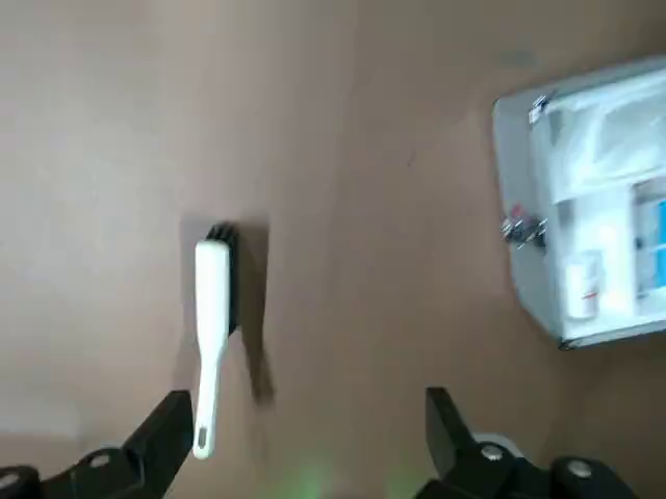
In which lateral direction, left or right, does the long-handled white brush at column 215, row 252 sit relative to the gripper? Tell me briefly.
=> I'd say left.
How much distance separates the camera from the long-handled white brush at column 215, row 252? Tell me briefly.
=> 45.5 centimeters or so.
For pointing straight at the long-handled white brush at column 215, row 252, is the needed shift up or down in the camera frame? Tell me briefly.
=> That's a move up.
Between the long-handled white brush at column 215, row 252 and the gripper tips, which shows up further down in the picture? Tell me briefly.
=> The gripper tips are further down in the picture.
